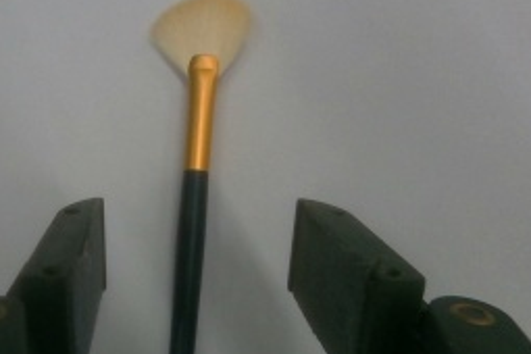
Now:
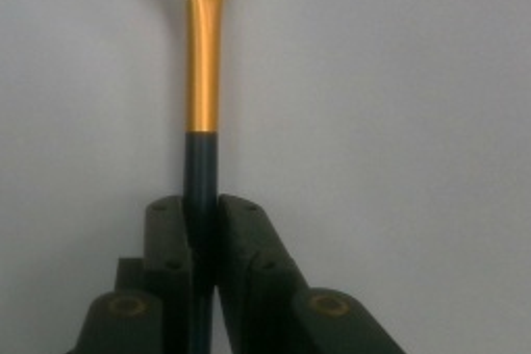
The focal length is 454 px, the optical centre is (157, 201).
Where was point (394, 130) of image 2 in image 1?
[370, 145]
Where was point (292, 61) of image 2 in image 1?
[278, 102]
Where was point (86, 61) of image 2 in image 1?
[118, 120]
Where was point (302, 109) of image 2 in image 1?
[292, 137]
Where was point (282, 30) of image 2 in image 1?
[266, 81]
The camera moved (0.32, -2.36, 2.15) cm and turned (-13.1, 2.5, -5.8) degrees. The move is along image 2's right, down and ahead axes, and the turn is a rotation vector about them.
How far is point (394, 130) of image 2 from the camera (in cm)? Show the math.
Match in image 1: (370, 145)
Lens distortion: small
With the camera's turn undone = (370, 145) rotated by (13.1, -2.5, 5.8) degrees = (366, 59)
Disparity in y = 59 − 130 = -71 px
Pixels from centre = 59 − 201 = -142 px
Depth = (focal length × move down − pixels from centre × move ahead) ÷ disparity = (454 × (-2.36) − (-142) × 2.15) ÷ (-71) = (-1071.44 − (-305.3)) ÷ (-71) = -766.14 ÷ (-71) = 10.8 cm
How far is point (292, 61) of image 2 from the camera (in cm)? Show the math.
Match in image 1: (278, 102)
Lens distortion: small
With the camera's turn undone = (278, 102) rotated by (13.1, -2.5, 5.8) degrees = (281, 1)
Disparity in y = 1 − 61 = -60 px
Pixels from centre = 1 − 201 = -200 px
Depth = (focal length × move down − pixels from centre × move ahead) ÷ disparity = (454 × (-2.36) − (-200) × 2.15) ÷ (-60) = (-1071.44 − (-430)) ÷ (-60) = -641.44 ÷ (-60) = 10.7 cm
